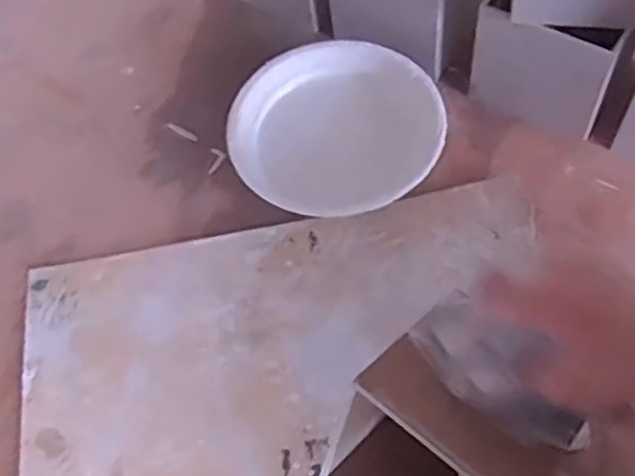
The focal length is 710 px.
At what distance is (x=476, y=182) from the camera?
23.53 inches

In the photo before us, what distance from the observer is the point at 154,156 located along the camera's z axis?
0.664 metres

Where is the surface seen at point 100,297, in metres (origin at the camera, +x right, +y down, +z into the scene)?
(-0.172, 0.050, 0.580)

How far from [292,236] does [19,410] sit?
24.8cm

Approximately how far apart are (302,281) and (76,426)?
0.200 metres

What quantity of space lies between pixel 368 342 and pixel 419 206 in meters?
0.127

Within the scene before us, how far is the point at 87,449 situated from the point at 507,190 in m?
0.385

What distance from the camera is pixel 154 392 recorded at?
535 mm

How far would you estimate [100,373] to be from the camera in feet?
1.780

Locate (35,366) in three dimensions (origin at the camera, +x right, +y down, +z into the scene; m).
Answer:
(-0.214, 0.100, 0.555)

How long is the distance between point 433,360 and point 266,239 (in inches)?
9.55

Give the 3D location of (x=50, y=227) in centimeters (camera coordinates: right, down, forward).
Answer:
(-22.7, -0.7, 62.7)

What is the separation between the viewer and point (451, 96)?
0.651 m

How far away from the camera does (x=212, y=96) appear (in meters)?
0.688

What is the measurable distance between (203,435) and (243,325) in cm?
9.0

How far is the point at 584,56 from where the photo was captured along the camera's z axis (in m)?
0.542

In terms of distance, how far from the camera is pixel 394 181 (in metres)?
0.571

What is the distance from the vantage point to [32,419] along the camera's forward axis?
53.2 cm
